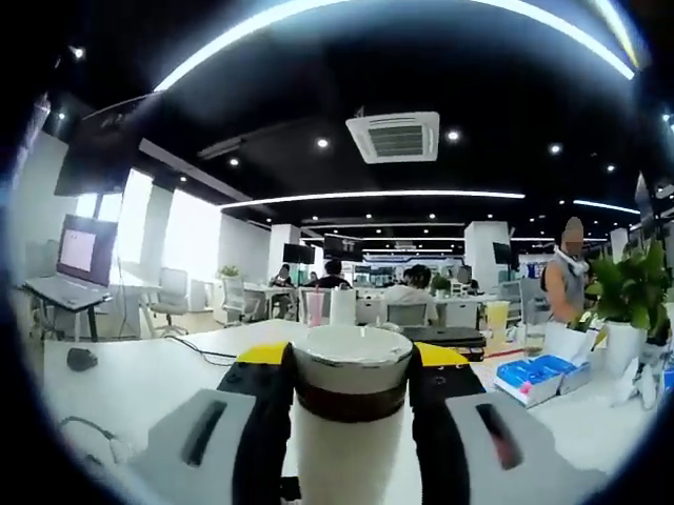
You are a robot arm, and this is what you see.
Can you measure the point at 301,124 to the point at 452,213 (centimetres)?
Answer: Best guess: 401.8 centimetres.
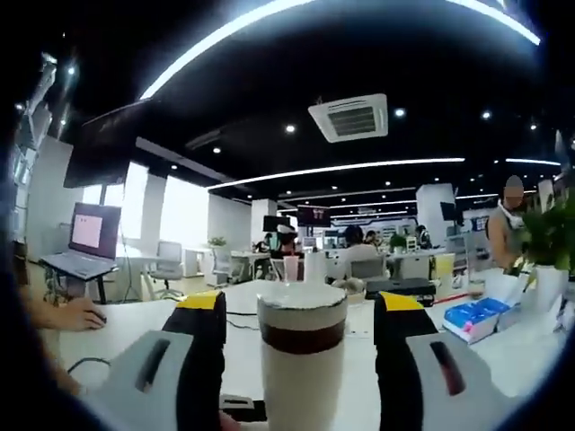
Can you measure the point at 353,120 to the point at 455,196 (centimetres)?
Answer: Best guess: 398.8 centimetres.
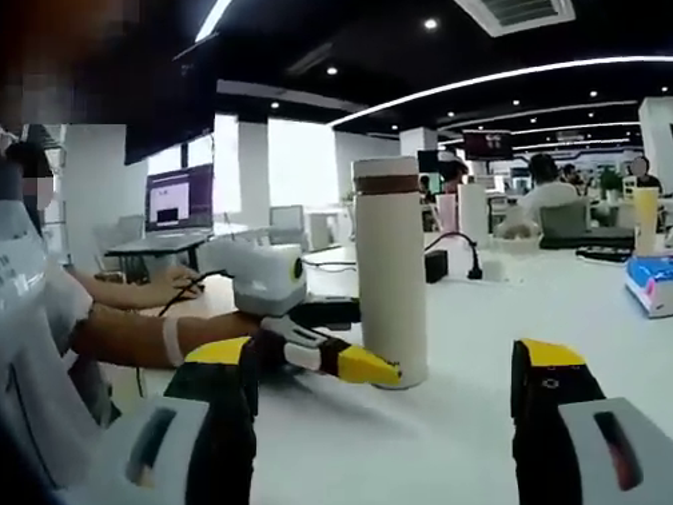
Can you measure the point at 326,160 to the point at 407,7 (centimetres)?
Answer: Best guess: 361.8 centimetres.
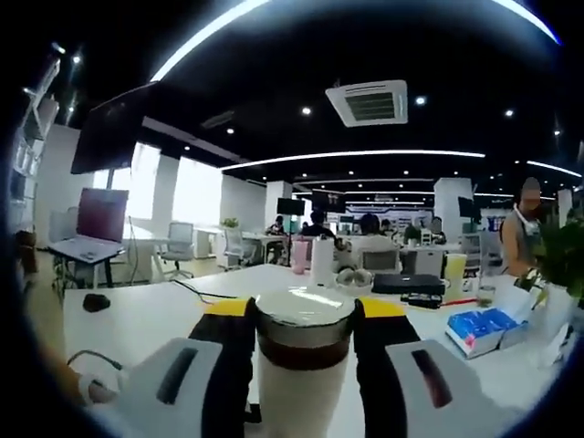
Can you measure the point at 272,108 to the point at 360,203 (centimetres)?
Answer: Best guess: 342.8 centimetres.
